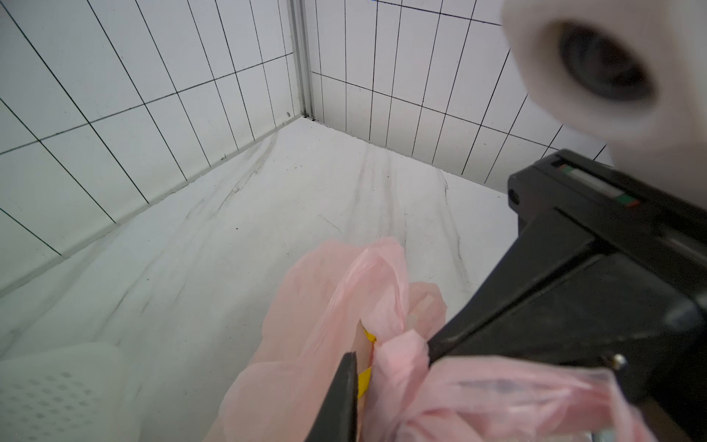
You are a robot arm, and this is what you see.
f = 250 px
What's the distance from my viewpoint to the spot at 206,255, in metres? 0.380 m
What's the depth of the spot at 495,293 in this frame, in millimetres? 89 mm
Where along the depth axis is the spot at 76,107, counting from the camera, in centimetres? 34.6 cm
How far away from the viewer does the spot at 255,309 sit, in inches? 13.1 in
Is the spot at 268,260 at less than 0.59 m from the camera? yes
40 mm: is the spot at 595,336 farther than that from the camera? yes
